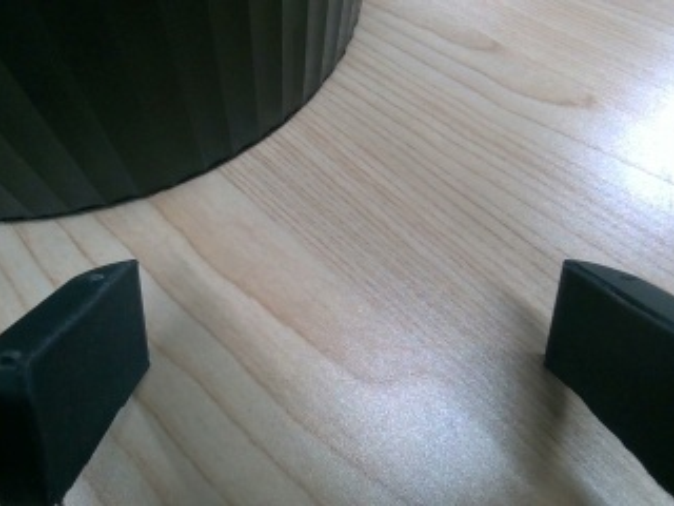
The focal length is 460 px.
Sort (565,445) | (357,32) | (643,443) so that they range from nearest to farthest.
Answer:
1. (643,443)
2. (565,445)
3. (357,32)

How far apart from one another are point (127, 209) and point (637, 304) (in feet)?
0.35

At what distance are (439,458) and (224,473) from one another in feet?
0.14

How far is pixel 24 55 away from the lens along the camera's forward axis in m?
0.07

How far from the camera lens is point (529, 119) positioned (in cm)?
13.4

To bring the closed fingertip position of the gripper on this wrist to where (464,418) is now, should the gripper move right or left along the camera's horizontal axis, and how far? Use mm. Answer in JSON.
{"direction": "right", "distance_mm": 24}

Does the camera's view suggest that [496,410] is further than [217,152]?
No

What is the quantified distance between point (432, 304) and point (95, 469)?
0.254 ft

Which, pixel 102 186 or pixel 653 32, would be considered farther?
pixel 653 32

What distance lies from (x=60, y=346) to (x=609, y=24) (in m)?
0.18

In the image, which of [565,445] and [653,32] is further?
[653,32]

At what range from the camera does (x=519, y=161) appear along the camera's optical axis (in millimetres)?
126

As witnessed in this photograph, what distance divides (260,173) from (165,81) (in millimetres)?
36

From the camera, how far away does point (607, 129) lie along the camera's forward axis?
133mm

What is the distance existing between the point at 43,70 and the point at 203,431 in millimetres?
73

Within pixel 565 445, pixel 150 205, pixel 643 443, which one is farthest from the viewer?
pixel 150 205

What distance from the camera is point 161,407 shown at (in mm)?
91

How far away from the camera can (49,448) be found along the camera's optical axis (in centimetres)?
5.7

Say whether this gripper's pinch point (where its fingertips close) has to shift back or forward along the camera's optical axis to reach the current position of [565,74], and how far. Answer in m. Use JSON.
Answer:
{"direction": "forward", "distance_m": 0.031}

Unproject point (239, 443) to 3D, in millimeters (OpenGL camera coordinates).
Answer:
(-19, -38, -89)

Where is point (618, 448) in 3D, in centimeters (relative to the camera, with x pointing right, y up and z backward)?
(5.5, -3.8, -9.3)

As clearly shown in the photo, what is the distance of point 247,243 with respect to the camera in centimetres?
11.0

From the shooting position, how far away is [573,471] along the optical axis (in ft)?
0.30

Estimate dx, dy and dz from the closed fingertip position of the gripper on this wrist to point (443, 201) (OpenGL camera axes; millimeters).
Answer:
(25, 22, -6)

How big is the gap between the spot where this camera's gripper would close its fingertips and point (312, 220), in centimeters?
1.9

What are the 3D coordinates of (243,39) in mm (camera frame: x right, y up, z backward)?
(-20, 46, -96)

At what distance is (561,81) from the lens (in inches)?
5.59
